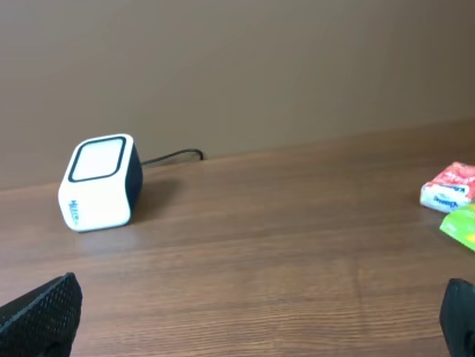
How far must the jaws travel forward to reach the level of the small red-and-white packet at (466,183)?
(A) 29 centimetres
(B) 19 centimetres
(A)

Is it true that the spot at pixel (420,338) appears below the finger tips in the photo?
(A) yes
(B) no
(A)

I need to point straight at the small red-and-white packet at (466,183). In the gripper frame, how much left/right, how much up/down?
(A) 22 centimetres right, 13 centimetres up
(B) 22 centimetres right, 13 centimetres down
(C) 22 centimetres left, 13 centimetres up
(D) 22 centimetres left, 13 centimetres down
(B)

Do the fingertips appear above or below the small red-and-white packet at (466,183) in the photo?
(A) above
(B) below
(B)

